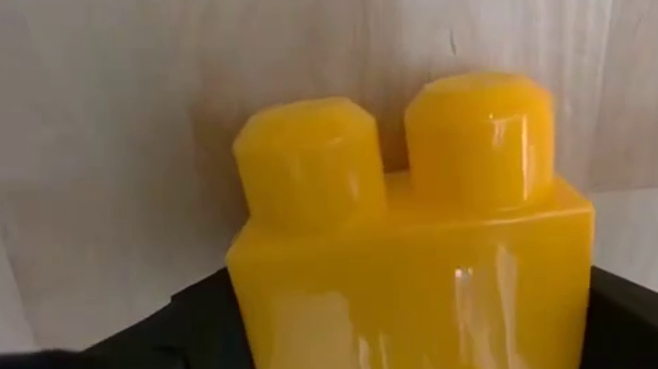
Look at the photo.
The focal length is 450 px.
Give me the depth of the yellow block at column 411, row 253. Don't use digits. seventy-three millimetres
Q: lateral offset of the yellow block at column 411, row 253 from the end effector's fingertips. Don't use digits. left: four millimetres
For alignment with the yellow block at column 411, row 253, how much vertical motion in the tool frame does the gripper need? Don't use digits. up: twenty millimetres
